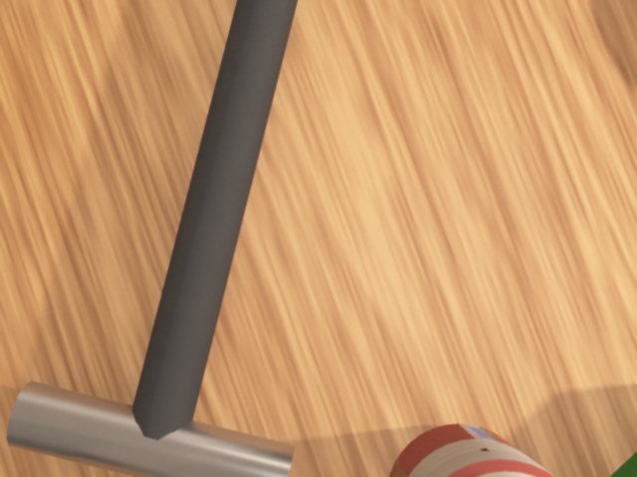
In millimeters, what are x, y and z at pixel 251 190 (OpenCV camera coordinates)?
(-29, -21, 346)

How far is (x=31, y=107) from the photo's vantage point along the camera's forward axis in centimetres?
34.8

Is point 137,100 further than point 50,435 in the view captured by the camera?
Yes

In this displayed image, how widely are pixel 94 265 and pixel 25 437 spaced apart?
0.07m

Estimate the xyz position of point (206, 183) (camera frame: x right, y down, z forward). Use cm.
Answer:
(-4.5, -2.2, 32.1)

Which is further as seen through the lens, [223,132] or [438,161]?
[438,161]

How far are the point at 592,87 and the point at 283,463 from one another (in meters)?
0.21

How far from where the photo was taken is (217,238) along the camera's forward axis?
1.050 ft

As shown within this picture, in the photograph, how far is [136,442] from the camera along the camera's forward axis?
0.31 m

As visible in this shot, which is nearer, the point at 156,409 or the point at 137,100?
the point at 156,409

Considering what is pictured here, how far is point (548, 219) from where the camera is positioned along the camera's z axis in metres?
0.34

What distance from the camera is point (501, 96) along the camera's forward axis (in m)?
0.35

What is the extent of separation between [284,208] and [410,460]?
11.6cm

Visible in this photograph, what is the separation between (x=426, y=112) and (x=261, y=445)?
156 mm

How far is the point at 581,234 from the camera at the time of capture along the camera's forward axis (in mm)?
344

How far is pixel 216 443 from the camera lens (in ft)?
1.03

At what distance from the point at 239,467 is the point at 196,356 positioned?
0.151 ft

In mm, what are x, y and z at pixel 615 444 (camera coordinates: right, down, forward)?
(124, 86, 337)

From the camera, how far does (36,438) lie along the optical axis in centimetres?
31.2

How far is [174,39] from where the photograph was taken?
1.151 ft

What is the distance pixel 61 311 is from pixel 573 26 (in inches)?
9.95
